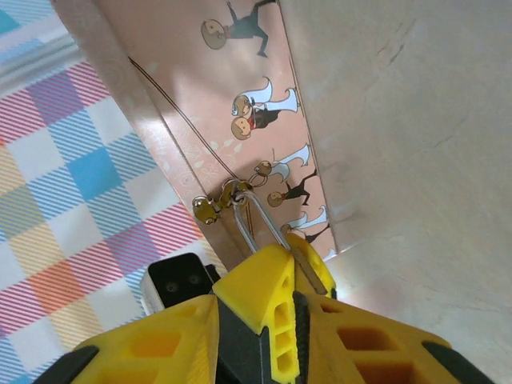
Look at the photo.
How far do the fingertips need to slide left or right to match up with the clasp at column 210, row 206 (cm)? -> 2.7cm to the left
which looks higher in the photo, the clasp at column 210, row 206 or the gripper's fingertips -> the clasp at column 210, row 206
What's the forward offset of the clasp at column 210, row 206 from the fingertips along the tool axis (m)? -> ~0.096m
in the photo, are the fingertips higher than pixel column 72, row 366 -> yes
